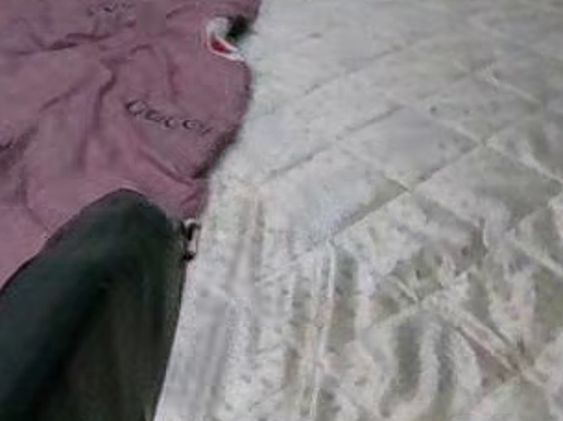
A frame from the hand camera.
- Tell me the distance from the viewpoint to the spot at pixel (x=418, y=346).
- It's 0.524 m away.
- The spot at pixel (x=368, y=366) closer than 1 m to the lens? (Y/N)
- Y
- Give the depth of the spot at pixel (x=198, y=264) relative to the camera.
- Somewhere near 0.612 m.
